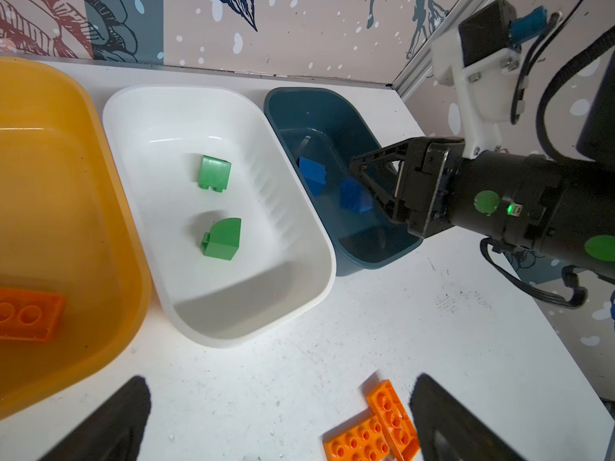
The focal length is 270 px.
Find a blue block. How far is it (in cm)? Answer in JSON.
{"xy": [313, 171], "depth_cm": 35.5}
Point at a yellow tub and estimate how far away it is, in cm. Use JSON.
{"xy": [12, 211], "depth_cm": 22.7}
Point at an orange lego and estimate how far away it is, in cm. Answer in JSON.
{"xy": [10, 314], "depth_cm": 19.3}
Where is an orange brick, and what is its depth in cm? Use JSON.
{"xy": [357, 448], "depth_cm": 25.5}
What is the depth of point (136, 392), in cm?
8.7
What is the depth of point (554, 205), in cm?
16.3
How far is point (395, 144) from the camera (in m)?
0.223
